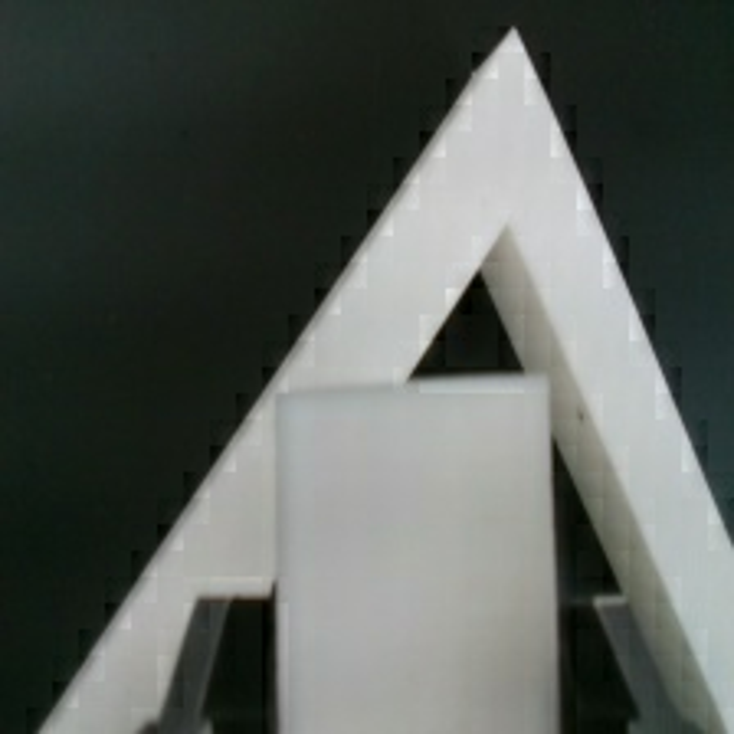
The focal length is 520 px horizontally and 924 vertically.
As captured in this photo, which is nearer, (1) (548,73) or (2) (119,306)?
(2) (119,306)

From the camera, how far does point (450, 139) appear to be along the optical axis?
5.09 inches

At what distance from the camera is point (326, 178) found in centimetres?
15.2

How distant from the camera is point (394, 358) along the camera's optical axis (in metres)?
0.13

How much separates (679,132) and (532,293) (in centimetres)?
7.7

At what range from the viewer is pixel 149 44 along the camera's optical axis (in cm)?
14.2

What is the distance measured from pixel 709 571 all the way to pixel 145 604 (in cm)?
14.9

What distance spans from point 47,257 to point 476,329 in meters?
0.12

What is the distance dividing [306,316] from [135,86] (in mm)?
58

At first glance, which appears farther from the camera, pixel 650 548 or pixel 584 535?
pixel 584 535

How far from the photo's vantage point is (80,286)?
141 millimetres

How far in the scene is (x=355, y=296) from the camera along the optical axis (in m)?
0.13

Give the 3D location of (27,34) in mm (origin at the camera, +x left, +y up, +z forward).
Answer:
(91, 48, 136)

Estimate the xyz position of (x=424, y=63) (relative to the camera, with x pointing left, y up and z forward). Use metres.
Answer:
(-0.016, 0.050, 0.156)

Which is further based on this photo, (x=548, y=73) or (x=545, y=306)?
(x=548, y=73)

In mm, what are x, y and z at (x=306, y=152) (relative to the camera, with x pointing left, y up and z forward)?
(19, 34, 151)

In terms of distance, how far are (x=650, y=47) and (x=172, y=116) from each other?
5.92 inches

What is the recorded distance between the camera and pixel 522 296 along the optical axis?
0.14 metres

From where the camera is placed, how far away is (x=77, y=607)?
0.469ft

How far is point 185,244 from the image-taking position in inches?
5.74

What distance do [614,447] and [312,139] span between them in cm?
9.7
